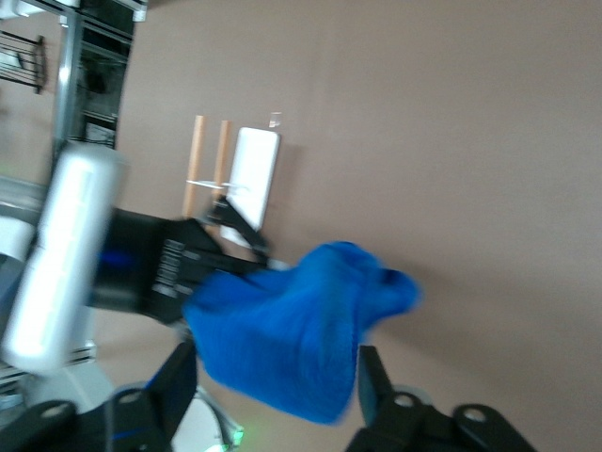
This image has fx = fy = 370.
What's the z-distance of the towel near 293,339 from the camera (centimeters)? 17
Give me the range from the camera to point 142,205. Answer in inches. 41
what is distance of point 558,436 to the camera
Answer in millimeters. 423
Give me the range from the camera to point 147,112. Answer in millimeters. 1036
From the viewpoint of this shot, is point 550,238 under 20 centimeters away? nope
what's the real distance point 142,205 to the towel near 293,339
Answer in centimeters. 100
